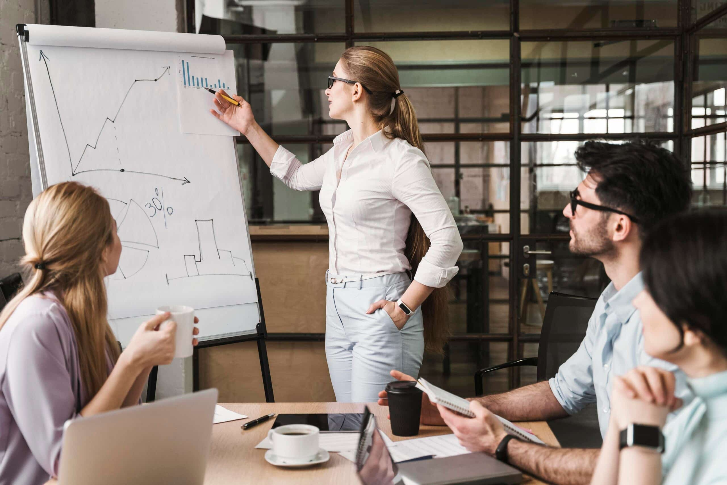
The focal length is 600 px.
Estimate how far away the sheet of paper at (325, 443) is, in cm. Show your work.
Edge pixels: (259, 442), (357, 442)
True size ≈ 21.8 cm
Apparent size = 357 - 259 = 98 px
Distance from the camera = focal length * true size / apparent size = 600 * 21.8 / 98 = 133.5 cm
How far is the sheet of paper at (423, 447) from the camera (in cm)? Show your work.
Edge pixels: (389, 451), (460, 444)
True size ≈ 15.4 cm
Apparent size = sqrt((460 - 389)^2 + (451 - 444)^2) = 71 px
Distance from the camera = focal length * true size / apparent size = 600 * 15.4 / 71 = 130.1 cm
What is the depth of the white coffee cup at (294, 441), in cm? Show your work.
Edge pixels: (270, 441), (319, 441)
True size ≈ 10.0 cm
Apparent size = 319 - 270 = 49 px
Distance from the camera = focal length * true size / apparent size = 600 * 10.0 / 49 = 122.4 cm
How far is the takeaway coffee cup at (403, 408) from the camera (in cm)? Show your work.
Edge pixels: (402, 380), (411, 436)
True size ≈ 12.8 cm
Apparent size = sqrt((411 - 402)^2 + (436 - 380)^2) = 57 px
Distance from the camera = focal length * true size / apparent size = 600 * 12.8 / 57 = 134.7 cm
